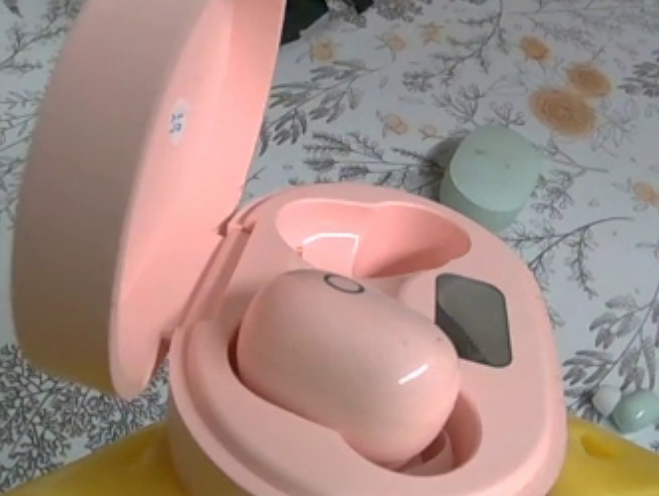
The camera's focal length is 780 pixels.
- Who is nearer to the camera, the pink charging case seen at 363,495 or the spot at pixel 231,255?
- The pink charging case seen at 363,495.
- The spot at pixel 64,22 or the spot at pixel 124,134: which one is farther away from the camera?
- The spot at pixel 64,22.
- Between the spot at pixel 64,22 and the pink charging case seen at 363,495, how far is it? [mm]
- Around 388 millimeters.
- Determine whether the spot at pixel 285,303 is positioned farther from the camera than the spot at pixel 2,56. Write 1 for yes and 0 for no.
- 0
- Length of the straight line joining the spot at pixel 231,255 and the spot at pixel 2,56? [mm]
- Around 332 millimeters.
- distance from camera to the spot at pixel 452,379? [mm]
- Around 71 millimeters.
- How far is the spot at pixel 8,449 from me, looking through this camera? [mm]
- Around 268 millimeters.
